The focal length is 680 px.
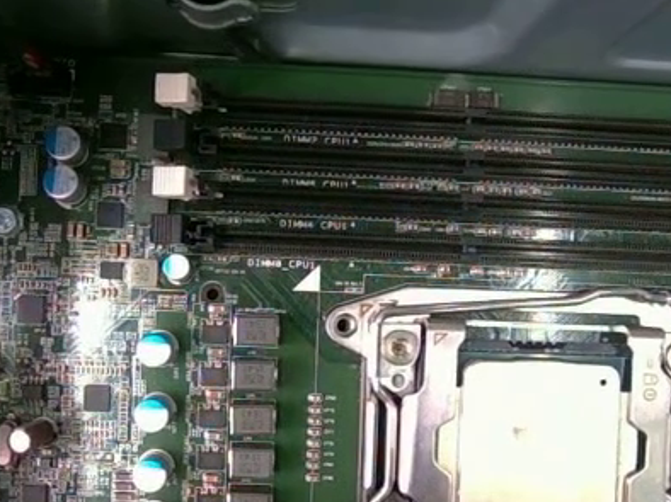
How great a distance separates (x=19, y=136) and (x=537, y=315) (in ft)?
0.44

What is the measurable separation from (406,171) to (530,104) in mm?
36

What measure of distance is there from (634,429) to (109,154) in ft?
0.48

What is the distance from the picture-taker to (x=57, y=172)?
15.5cm

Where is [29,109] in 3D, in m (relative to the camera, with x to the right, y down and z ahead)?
(-0.075, -0.035, 0.164)

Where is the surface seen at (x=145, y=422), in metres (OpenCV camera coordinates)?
(-0.044, 0.040, 0.152)

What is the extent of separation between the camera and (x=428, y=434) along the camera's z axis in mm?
160

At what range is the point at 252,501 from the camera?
153 mm

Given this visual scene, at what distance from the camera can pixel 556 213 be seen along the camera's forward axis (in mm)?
173

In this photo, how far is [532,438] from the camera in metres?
0.16

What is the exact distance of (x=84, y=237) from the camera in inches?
6.40

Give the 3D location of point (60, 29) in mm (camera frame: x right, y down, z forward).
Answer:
(-62, -50, 155)

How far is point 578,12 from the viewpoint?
0.15 m

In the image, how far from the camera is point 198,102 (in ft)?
0.51

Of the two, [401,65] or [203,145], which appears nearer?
[203,145]

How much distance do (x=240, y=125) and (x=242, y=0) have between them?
30 mm

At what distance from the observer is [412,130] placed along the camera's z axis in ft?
0.56

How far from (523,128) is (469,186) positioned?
2.0 cm

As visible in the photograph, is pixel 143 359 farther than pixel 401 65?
No

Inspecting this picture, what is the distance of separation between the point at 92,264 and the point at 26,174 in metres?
0.03
